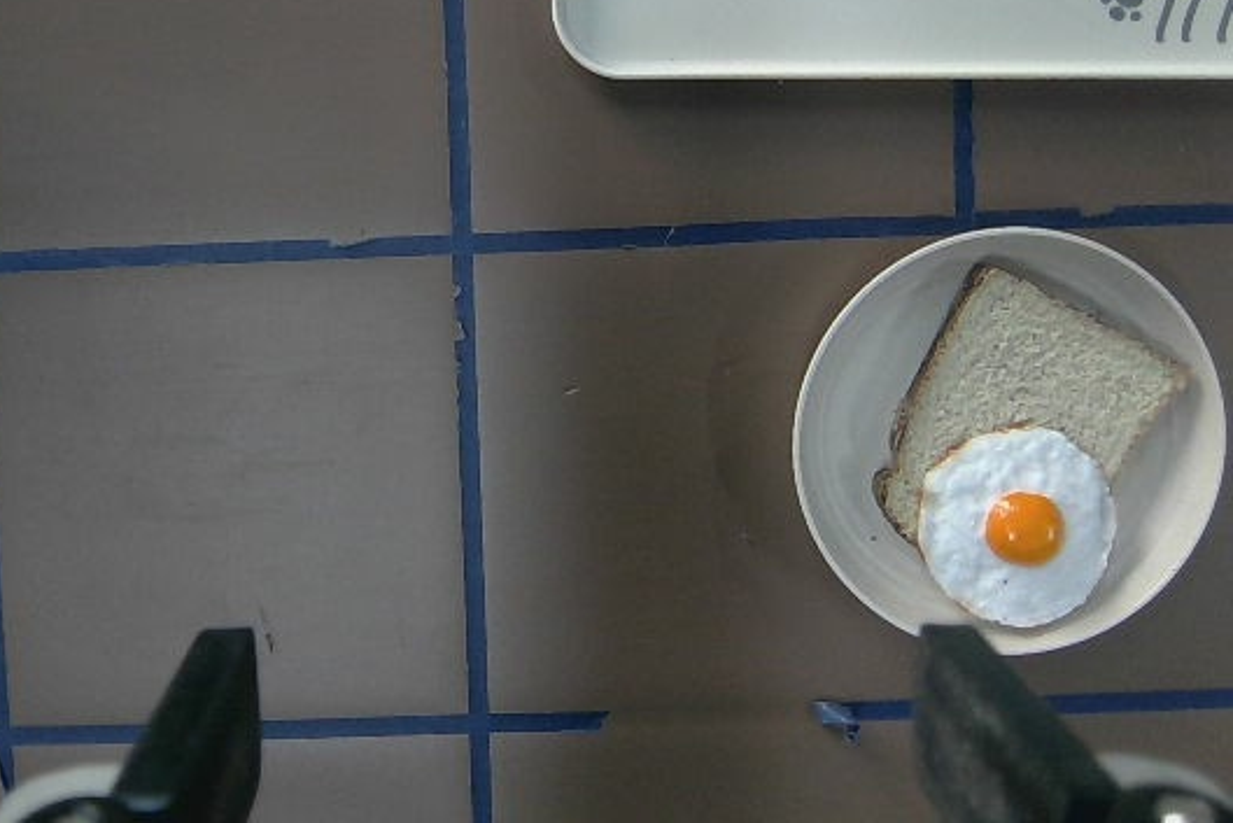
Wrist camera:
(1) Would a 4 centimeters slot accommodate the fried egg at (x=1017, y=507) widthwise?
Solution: no
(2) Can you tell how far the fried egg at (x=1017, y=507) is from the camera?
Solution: Maybe 48.7 centimeters.
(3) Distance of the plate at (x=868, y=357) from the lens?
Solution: About 51.2 centimeters.
